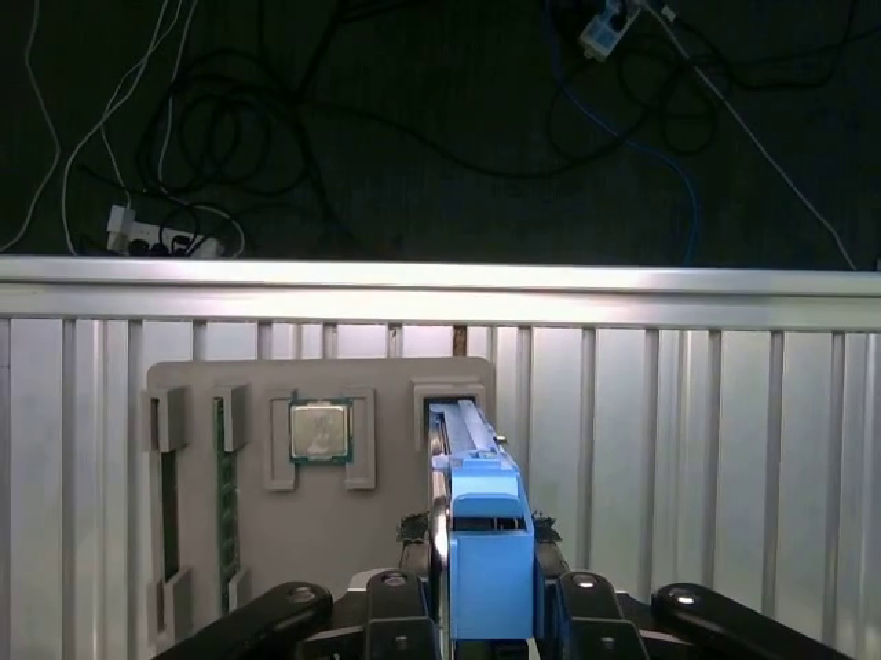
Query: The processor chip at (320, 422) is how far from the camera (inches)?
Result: 12 in
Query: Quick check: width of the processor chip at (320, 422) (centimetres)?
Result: 3 cm
